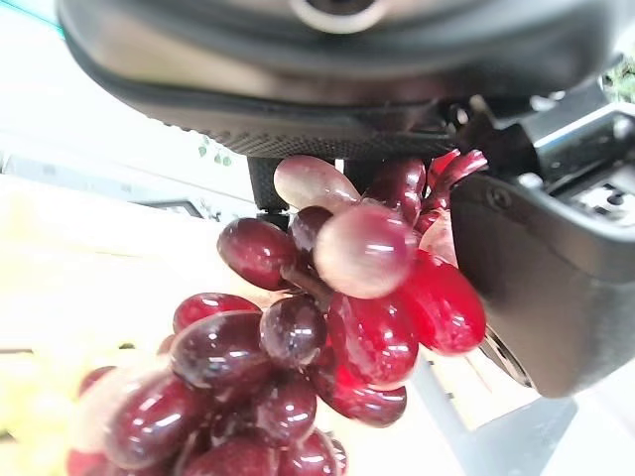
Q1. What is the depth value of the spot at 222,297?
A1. Approx. 3.9in.

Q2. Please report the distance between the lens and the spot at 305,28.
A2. Approx. 1.6in.

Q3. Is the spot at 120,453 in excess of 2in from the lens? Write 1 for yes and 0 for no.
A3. 1

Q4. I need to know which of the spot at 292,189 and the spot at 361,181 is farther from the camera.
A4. The spot at 361,181.

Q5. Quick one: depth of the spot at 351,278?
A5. Approx. 2.4in.

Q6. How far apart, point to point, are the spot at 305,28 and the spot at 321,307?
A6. Approx. 2.3in.

